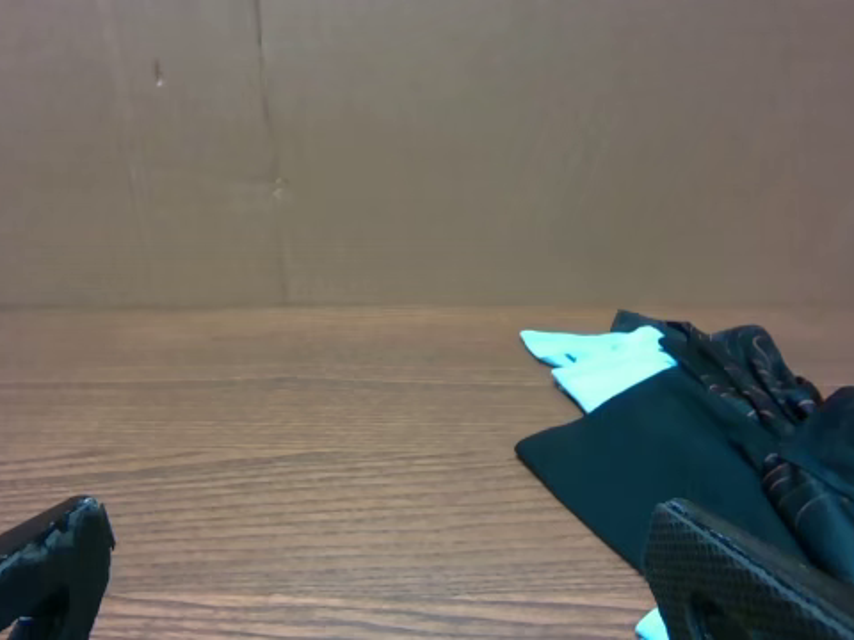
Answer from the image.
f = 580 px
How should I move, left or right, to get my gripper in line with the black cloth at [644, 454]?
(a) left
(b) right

b

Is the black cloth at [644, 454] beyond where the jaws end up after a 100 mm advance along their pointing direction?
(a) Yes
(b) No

a

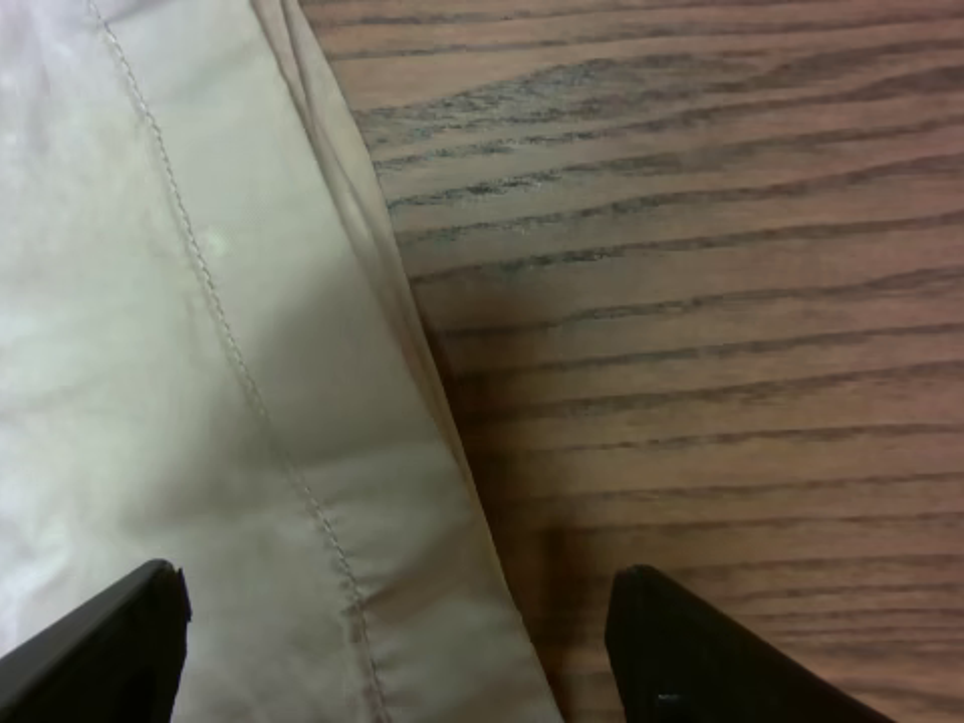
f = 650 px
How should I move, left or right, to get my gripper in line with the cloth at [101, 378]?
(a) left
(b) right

a

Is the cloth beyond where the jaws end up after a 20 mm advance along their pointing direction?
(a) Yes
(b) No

a

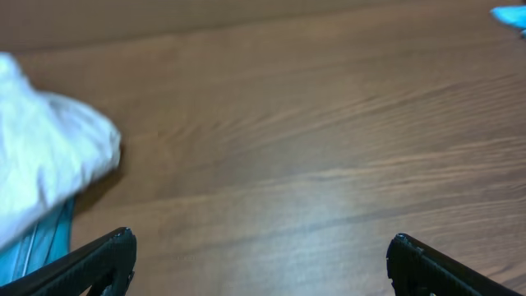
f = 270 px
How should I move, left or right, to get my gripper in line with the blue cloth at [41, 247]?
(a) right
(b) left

b

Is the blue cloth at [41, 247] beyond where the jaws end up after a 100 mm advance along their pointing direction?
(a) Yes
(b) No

a

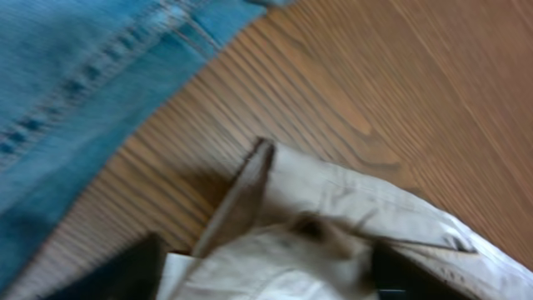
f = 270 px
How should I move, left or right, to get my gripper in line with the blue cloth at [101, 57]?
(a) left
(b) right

a

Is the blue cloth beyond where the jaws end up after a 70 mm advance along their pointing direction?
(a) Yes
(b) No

b

